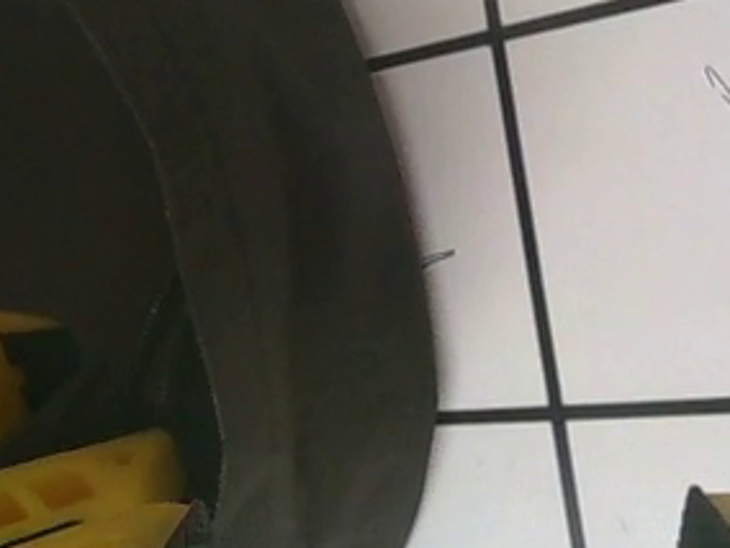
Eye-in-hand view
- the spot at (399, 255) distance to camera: 0.272 meters
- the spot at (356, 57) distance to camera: 0.271 meters
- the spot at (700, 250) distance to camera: 0.242 meters
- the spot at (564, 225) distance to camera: 0.259 meters
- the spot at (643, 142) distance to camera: 0.245 meters
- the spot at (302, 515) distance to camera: 0.234 meters
